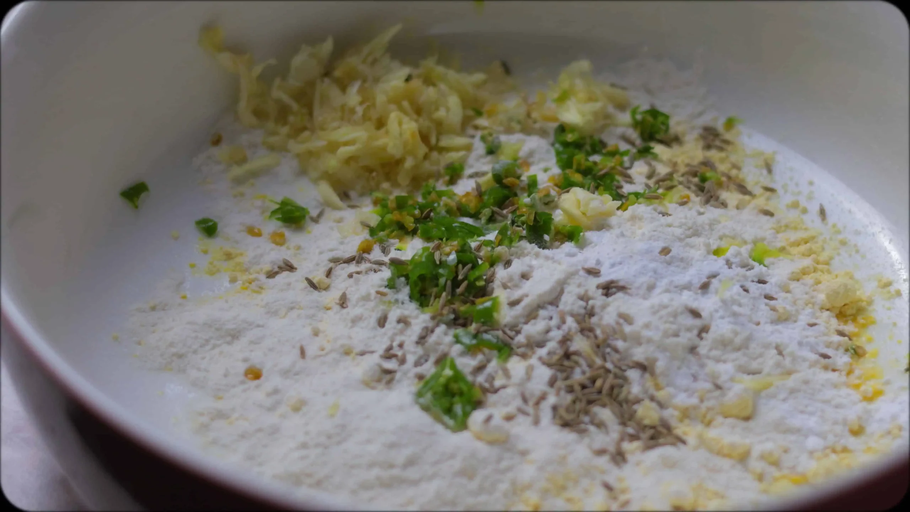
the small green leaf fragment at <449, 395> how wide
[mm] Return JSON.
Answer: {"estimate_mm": 11}
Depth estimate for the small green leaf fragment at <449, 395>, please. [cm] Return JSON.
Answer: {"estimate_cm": 21.4}
